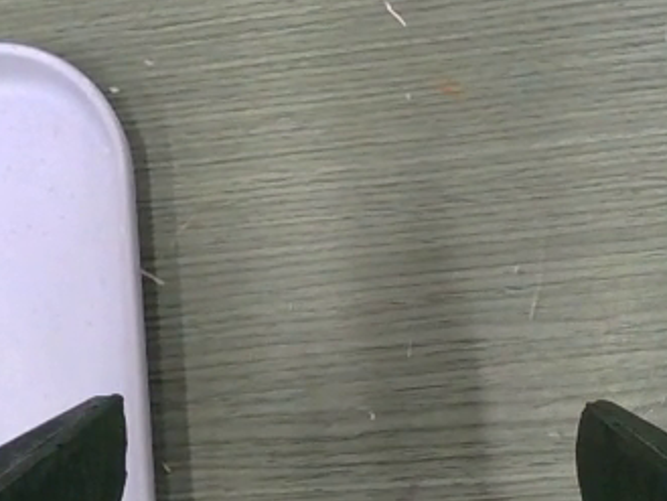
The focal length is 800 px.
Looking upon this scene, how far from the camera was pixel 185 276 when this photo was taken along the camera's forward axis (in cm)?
21.3

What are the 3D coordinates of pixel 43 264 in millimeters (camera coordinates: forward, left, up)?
(215, 77, -4)

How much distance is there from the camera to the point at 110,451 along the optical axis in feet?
0.46

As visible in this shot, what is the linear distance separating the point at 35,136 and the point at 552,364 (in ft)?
0.49

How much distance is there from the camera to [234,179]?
21.5cm

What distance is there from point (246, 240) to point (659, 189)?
0.11 meters

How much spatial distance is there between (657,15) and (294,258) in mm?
114

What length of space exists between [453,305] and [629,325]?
46 mm

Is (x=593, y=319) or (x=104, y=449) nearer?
(x=104, y=449)

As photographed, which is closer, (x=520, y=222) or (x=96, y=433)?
(x=96, y=433)

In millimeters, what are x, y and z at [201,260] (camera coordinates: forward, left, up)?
(214, 35, -3)

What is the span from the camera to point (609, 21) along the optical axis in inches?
8.29

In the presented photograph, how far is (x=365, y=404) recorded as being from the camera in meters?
0.21

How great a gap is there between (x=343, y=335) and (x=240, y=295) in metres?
0.03

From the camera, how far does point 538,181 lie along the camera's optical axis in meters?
0.21

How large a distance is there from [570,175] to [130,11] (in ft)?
0.41

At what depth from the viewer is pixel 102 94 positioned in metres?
0.21

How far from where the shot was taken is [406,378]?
0.21 metres

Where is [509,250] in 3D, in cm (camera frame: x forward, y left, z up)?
(20.7, -4.6, 0.0)

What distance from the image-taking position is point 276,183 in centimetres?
21.4
